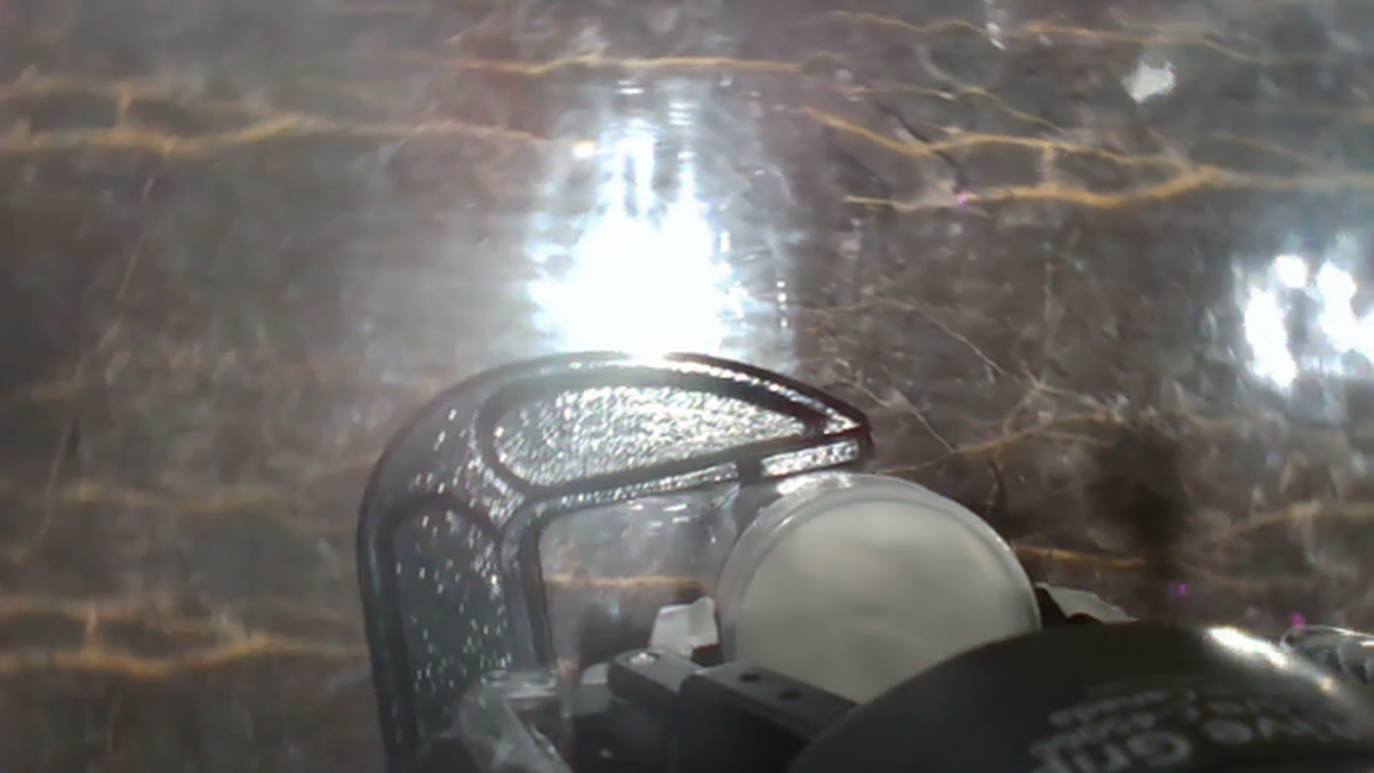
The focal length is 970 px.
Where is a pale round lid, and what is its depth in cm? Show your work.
Pixel: (874, 580)
Opposite edges: (726, 641), (991, 529)
Apparent size = sqrt((991 - 726)^2 + (641 - 529)^2) = 288 px
True size: about 6.0 cm
Distance from the camera = focal length * true size / apparent size = 970 * 6.0 / 288 = 20.2 cm
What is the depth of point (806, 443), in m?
0.253
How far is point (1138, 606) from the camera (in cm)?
27.6
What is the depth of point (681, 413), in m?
0.257
